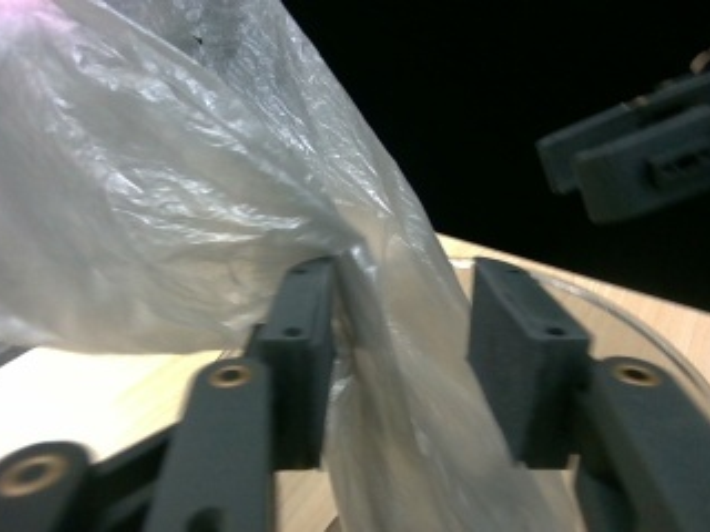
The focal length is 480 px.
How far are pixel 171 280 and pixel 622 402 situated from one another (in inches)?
3.76

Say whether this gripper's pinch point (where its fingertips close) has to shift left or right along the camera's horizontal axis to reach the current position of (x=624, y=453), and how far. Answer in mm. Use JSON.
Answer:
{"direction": "right", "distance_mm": 18}

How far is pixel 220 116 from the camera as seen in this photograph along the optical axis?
0.12 meters

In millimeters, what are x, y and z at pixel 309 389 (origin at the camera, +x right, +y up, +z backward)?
(-7, -19, -74)

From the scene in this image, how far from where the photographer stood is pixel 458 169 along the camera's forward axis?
1.18m

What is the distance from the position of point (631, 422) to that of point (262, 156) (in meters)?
0.09

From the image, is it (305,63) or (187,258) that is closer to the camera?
(187,258)

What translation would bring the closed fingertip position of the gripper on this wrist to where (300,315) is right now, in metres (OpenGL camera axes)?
(-0.021, -0.001, 0.034)

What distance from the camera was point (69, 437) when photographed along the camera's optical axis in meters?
0.35

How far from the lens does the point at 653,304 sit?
413 millimetres

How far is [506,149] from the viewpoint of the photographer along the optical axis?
42.05 inches

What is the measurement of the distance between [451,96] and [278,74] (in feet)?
3.52

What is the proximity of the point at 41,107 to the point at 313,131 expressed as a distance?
2.55 inches

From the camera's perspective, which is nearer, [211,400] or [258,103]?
[211,400]

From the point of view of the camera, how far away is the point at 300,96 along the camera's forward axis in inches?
5.04

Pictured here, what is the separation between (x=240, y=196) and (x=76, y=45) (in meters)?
0.05

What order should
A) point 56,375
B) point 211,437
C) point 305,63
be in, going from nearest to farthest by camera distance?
point 211,437, point 305,63, point 56,375

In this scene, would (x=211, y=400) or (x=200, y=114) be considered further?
(x=200, y=114)

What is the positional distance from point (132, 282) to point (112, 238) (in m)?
0.01

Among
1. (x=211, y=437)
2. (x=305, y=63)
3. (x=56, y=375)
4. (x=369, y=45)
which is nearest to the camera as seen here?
(x=211, y=437)

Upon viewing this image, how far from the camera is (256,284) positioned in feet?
0.38

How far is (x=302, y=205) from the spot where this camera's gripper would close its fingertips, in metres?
0.03

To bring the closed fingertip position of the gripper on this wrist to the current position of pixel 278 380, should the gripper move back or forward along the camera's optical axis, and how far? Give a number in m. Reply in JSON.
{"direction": "back", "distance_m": 0.039}

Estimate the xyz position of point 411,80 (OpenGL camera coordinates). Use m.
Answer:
(0.139, 0.453, -1.172)

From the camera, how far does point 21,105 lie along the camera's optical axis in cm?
11.6

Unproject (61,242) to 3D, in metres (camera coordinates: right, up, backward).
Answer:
(-0.072, 0.006, -0.119)

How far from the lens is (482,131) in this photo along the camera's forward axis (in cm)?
109.2
